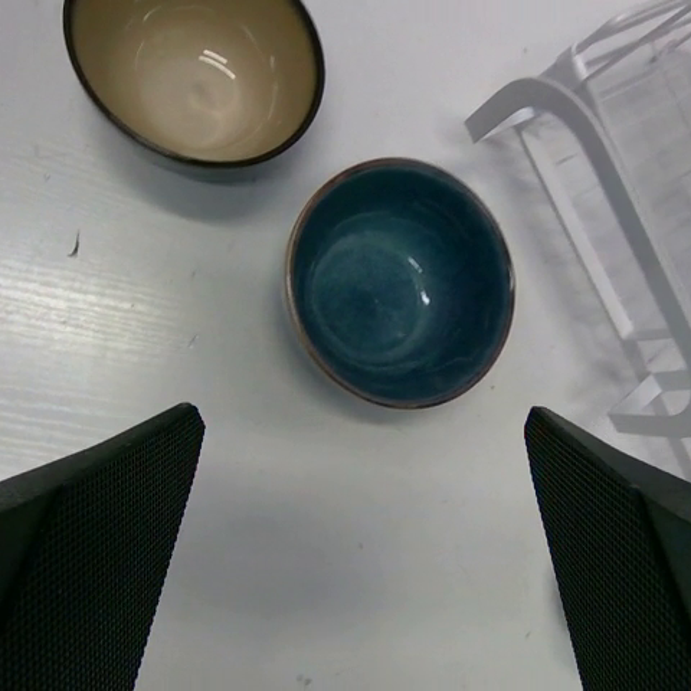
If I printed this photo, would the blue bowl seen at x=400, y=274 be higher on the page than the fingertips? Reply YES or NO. YES
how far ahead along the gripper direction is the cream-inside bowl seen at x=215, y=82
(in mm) 249 mm
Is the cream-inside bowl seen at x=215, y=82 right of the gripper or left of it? left
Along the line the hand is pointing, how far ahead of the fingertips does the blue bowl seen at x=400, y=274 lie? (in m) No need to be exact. 0.20 m
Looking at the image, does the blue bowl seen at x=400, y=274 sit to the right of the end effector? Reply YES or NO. YES
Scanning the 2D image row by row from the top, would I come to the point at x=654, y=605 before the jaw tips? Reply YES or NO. NO
